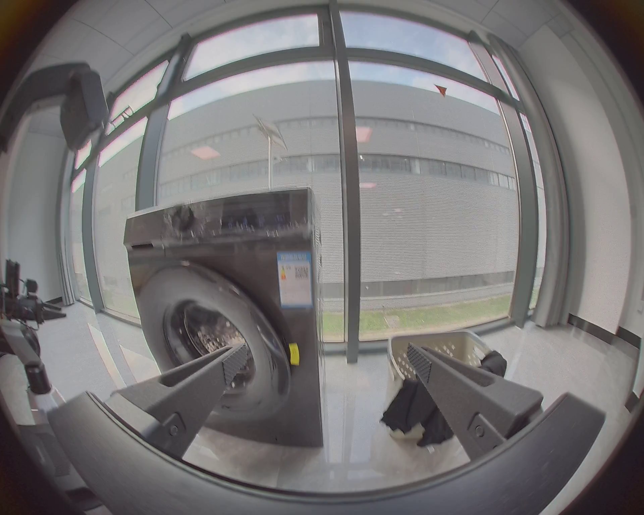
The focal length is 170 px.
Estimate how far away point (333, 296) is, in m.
1.019
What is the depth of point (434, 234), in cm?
95.7
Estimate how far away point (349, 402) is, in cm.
64.5
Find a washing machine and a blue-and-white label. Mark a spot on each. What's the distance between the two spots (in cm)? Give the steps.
Washing machine: at (226, 271), depth ≈ 33.8 cm
Blue-and-white label: at (293, 265), depth ≈ 33.3 cm
Gap in the image plane ≈ 14.6 cm
Depth gap = 33.8 − 33.3 = 0.5 cm
Total distance = √(gap in the image plane² + depth gap²) = √(14.6² + 0.5²) = 14.6 cm
